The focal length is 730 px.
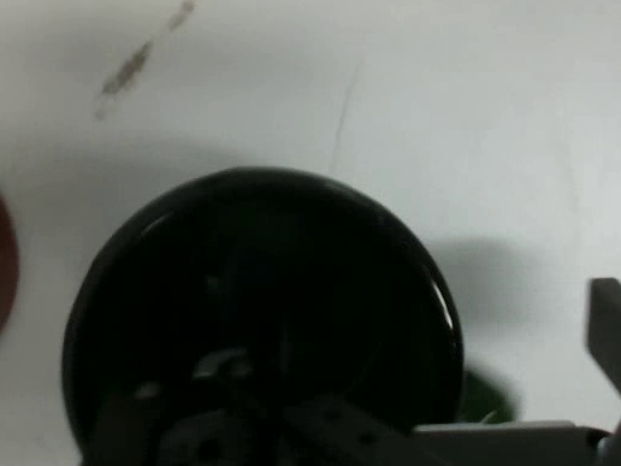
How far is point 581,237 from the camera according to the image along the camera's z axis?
0.789ft

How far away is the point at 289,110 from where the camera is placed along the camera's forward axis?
0.232 m

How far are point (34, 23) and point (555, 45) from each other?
16.4cm

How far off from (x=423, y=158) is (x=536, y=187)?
3.8cm

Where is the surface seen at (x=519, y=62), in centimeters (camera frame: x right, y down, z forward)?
(6.6, -5.5, 23.2)

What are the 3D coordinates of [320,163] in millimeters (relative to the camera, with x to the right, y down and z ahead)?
(3, -23, 235)

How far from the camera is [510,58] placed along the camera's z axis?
0.761 feet

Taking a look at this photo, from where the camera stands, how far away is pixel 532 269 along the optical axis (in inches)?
9.52

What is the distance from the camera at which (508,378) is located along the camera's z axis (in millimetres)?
247

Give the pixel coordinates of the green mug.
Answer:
[266, 287]

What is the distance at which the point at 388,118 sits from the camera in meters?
0.233

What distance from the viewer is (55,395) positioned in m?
0.244

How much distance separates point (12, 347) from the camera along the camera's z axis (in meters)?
0.241
